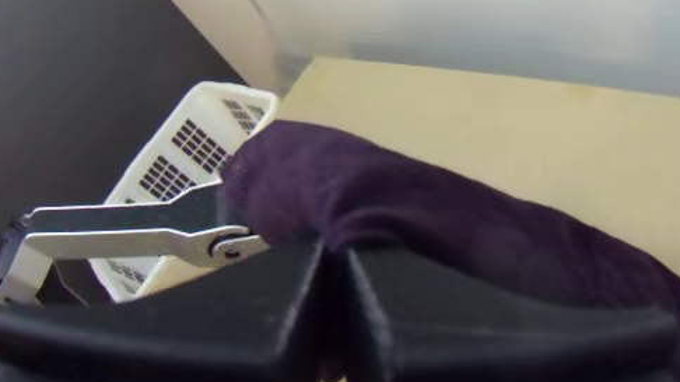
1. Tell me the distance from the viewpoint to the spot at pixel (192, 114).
roughly 125.0 centimetres
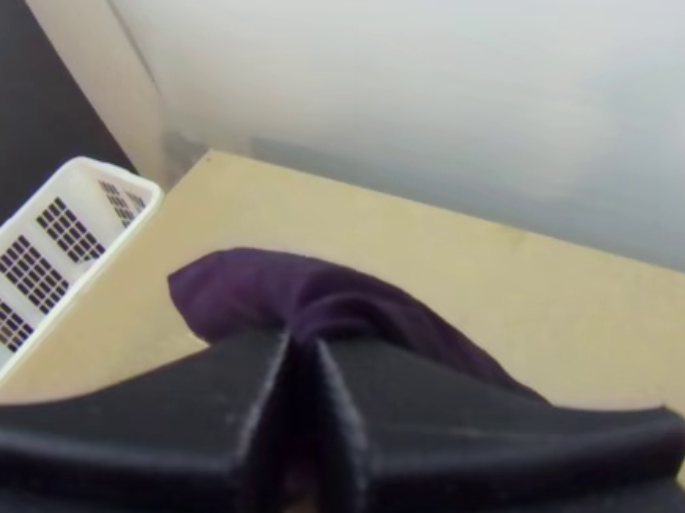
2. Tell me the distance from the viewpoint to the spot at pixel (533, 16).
roughly 55.5 centimetres
